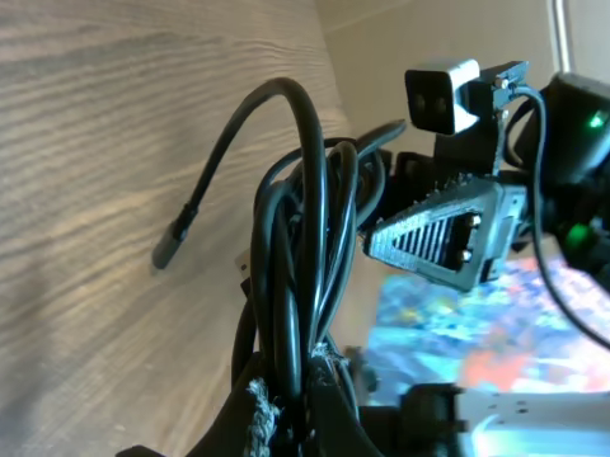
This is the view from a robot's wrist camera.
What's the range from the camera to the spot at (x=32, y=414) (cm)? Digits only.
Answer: 21
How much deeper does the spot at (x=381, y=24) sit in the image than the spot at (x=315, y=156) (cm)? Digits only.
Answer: 76
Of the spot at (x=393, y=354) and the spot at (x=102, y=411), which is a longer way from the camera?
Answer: spot at (x=393, y=354)
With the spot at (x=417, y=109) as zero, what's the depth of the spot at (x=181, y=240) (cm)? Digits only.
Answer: 6
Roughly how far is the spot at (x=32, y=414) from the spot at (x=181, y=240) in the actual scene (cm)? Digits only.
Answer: 16
